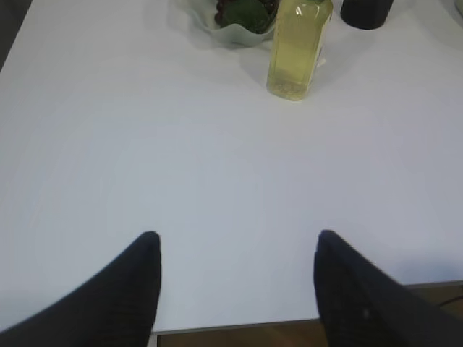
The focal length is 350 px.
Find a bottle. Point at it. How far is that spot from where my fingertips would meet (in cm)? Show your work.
Where the fingertips would meet: at (238, 255), depth ≈ 12.0 cm
Bottle: at (302, 19), depth ≈ 41.0 cm
Ahead = object depth − fingertip depth = 41.0 − 12.0 = 29.0 cm
Right of the fingertips ≈ 7.9 cm
Down from the fingertips ≈ -19.4 cm
Distance = √(ahead² + right² + down²) = √(29.0² + 7.9² + (-19.4)²) = 35.8 cm
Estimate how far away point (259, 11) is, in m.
0.562
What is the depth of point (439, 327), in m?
0.067
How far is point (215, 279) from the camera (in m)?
0.360
